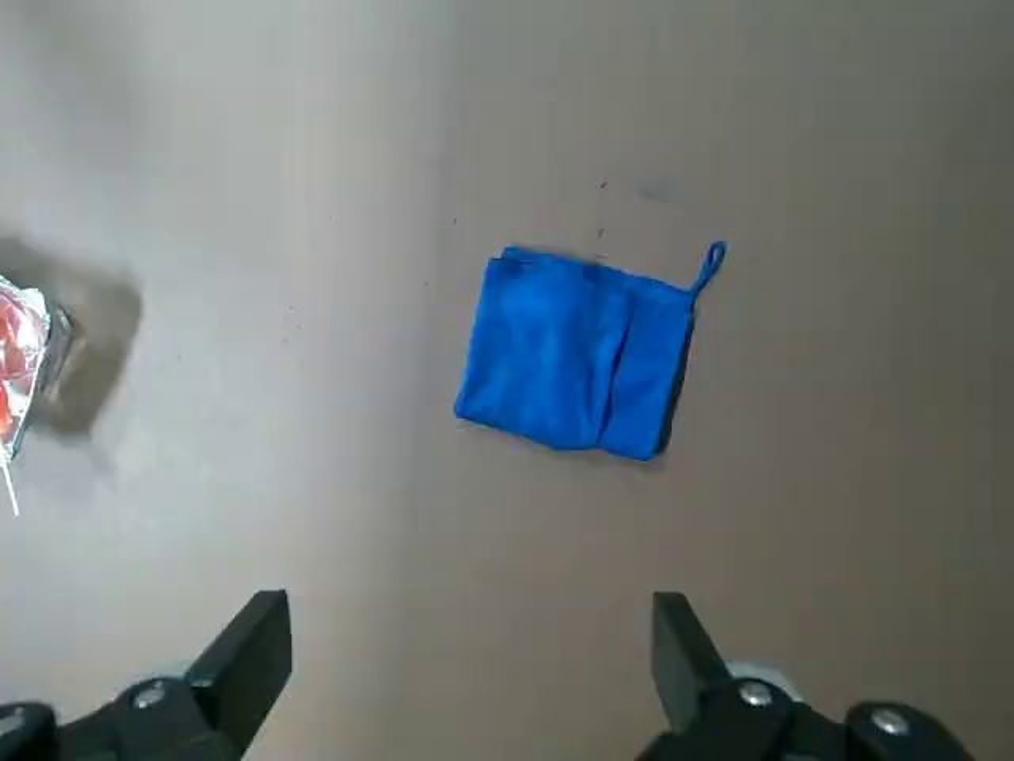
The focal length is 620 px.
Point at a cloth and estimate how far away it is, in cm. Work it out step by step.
Position in the image: (579, 341)
Edges: (477, 309), (684, 355)
Size in pixels = √((684 − 477)² + (355 − 309)²) = 212 px
Physical size ≈ 17.0 cm
Depth = focal length × physical size / size in pixels = 620 × 17.0 / 212 = 49.7 cm
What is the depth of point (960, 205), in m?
0.473
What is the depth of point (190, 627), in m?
0.551
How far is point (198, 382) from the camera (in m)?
0.524
